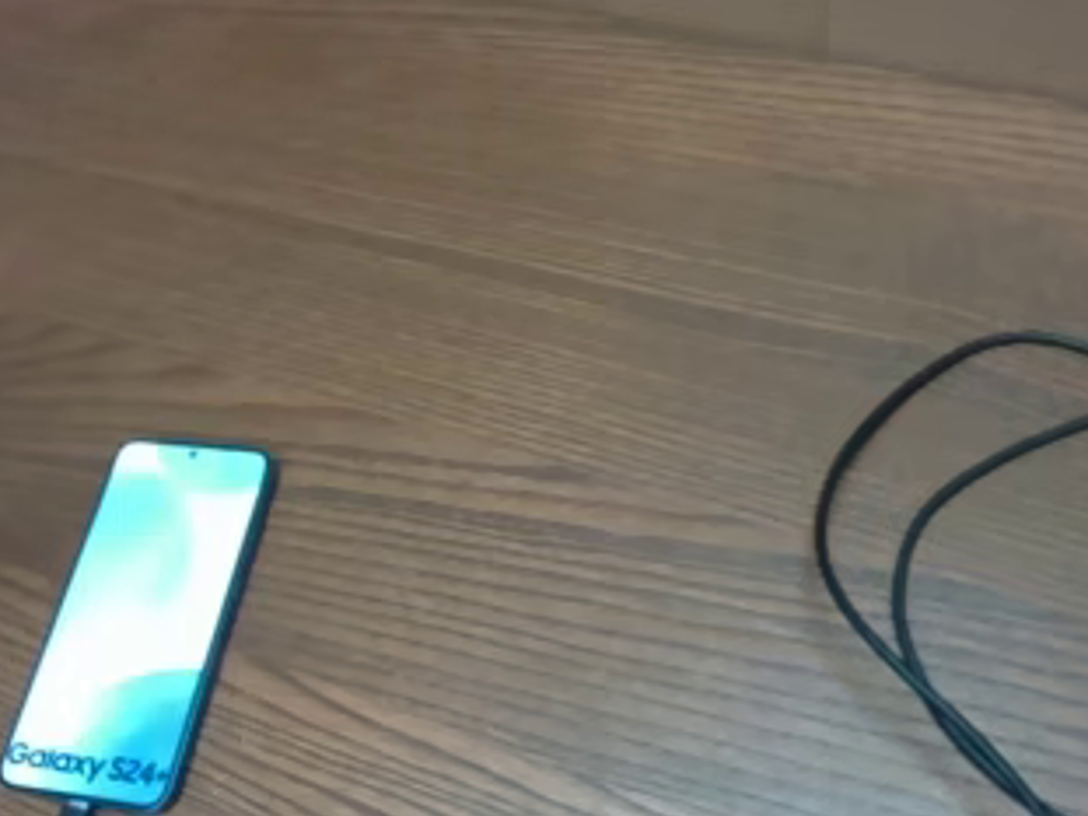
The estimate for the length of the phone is 15.4 centimeters.
